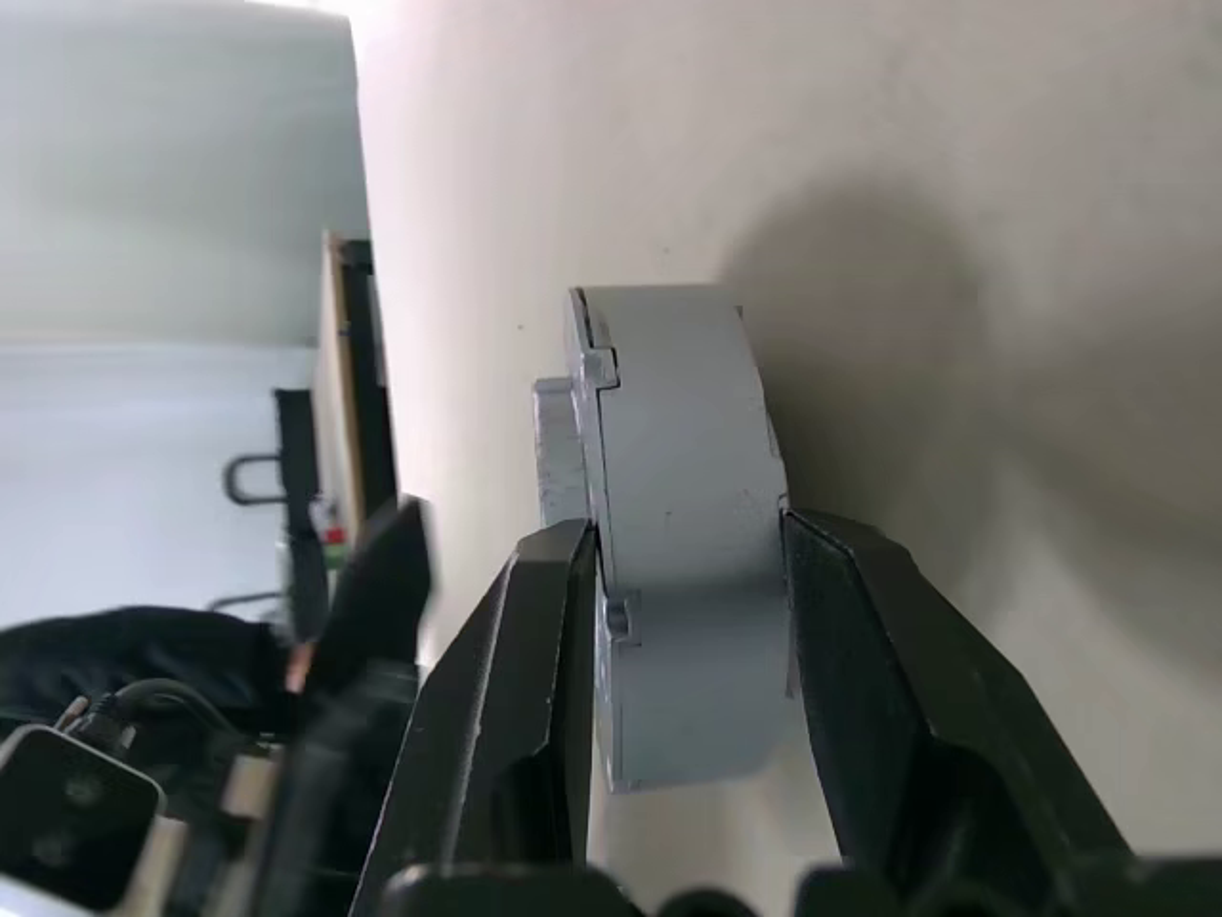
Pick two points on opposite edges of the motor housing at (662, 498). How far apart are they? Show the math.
Physical size ≈ 7.3 cm
Endpoints: (635, 288), (700, 780)
Apparent size = √((700 - 635)² + (780 - 288)²) = 496 px
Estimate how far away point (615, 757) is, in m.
0.107
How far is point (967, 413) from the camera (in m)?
0.099
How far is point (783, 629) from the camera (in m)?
0.099
